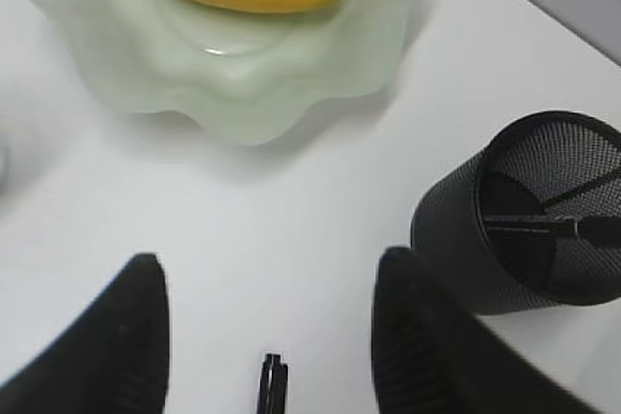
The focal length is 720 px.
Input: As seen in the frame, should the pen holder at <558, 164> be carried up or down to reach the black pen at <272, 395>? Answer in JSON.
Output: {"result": "down"}
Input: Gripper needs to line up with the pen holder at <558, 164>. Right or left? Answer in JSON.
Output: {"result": "right"}
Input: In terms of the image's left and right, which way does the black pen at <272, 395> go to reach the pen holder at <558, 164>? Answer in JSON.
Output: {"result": "right"}
